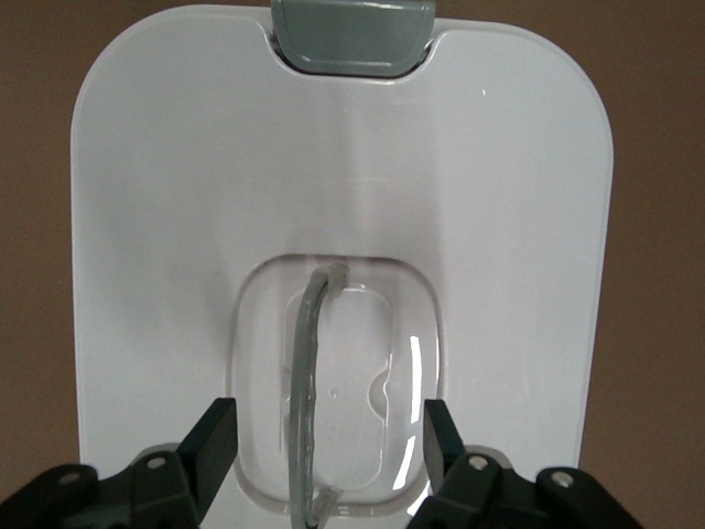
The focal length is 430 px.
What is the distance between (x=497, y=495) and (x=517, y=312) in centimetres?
10.1

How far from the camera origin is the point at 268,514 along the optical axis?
0.206m

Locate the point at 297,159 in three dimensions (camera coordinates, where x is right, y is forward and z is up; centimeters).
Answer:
(-2.4, 17.9, 4.6)

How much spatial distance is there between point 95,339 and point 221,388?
61 mm

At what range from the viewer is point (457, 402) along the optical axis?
19.6 centimetres

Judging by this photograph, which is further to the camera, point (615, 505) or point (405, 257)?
point (405, 257)

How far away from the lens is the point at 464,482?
0.338 ft

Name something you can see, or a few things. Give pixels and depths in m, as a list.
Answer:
- grey handle [303,397]: 0.189 m

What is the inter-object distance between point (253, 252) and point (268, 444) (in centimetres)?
9.2

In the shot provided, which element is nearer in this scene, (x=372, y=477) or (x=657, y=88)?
(x=372, y=477)

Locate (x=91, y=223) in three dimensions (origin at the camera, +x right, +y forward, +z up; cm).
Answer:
(-11.5, 18.4, 2.0)

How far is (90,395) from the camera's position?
19.7 centimetres

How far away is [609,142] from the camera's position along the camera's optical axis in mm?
180

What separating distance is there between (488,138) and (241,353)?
0.470 feet

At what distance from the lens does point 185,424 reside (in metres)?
0.200

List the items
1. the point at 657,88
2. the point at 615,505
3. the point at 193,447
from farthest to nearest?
the point at 657,88, the point at 193,447, the point at 615,505

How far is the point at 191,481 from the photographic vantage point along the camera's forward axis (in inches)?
4.67

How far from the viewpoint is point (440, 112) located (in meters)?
0.177
